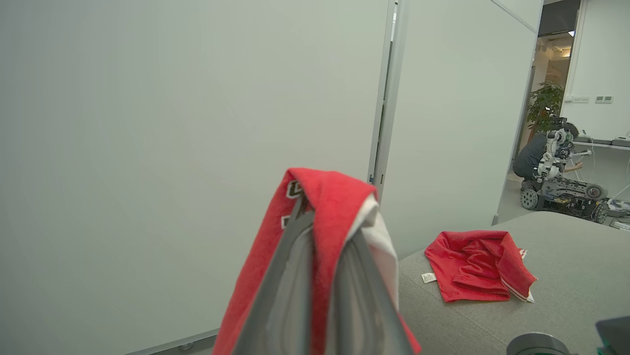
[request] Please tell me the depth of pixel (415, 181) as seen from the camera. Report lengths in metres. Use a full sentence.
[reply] In this image, the depth of pixel (415, 181) is roughly 0.934 metres.
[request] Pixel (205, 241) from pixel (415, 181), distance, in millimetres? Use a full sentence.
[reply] The direct distance between pixel (205, 241) and pixel (415, 181) works out to 756 millimetres.
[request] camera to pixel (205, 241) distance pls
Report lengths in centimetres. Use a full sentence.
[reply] Seen from the camera, pixel (205, 241) lies at a depth of 58.6 centimetres.
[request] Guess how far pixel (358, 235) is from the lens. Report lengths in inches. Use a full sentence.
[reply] From where the picture was taken, pixel (358, 235) is about 2.9 inches away.
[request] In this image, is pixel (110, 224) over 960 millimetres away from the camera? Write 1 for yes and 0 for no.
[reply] 0
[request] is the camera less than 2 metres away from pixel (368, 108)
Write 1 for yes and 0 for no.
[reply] 1
